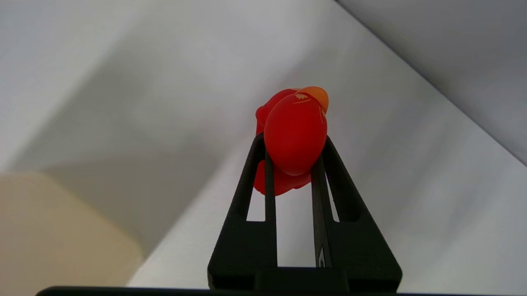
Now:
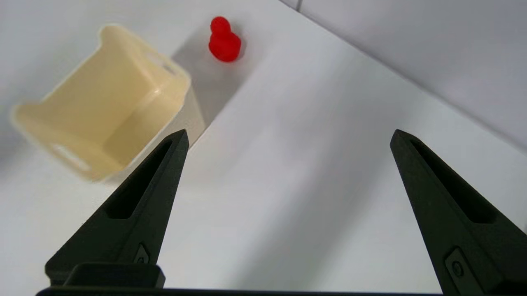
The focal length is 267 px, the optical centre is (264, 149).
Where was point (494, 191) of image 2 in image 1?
out of view
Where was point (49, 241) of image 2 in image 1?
out of view
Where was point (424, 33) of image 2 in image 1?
out of view
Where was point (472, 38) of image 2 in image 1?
out of view
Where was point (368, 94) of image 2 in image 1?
[451, 168]
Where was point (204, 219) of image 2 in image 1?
out of view
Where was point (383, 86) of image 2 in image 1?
[476, 153]
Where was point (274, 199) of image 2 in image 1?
out of view
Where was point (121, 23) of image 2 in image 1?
out of view
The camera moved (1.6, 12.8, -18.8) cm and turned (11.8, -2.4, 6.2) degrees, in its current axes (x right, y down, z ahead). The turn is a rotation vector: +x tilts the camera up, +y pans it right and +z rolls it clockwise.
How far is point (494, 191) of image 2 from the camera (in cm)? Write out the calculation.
Same point in image 1: out of view, so can't triangulate
Estimated depth ≈ 38.0 cm
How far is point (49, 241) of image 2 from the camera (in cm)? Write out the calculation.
Same point in image 1: out of view, so can't triangulate
Estimated depth ≈ 30.0 cm
